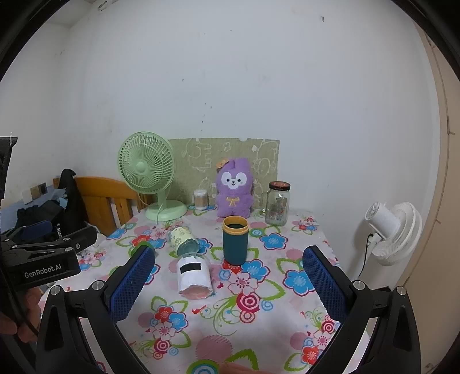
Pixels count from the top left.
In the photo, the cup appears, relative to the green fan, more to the right.
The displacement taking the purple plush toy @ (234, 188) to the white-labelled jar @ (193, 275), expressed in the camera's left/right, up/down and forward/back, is 8.5cm to the left, 17.1cm down and 32.6cm back.
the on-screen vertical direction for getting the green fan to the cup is down
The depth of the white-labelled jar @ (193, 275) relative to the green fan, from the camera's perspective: closer.
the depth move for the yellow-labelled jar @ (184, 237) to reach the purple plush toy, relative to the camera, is farther
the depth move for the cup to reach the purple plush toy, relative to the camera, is farther
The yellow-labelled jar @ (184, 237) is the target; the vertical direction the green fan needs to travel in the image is down.
